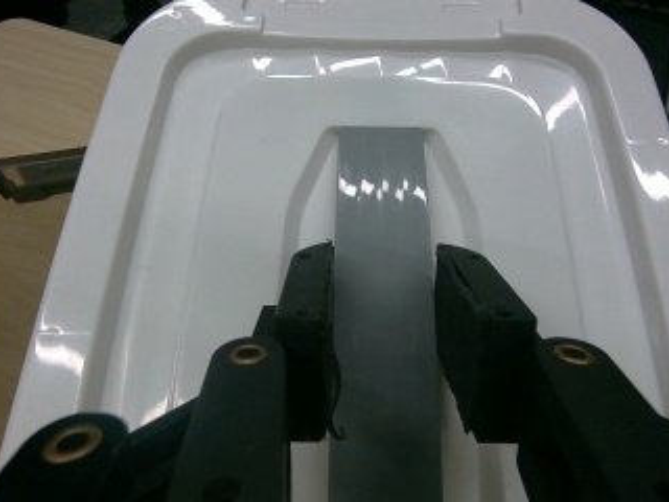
Is the camera closer to point 26,331 than to point 42,109? (Y/N)
Y

how far away is point 427,99 from the camera in this shot
(in meters) Tell me briefly.
0.183 m.

Which is closest to the camera between point 289,350 and point 187,220? Tell me briefly.
It looks like point 289,350 is nearer.

Quick check: how far is point 42,109 from point 214,312, in meters? Tell me briefly.
Just about 0.466 m.

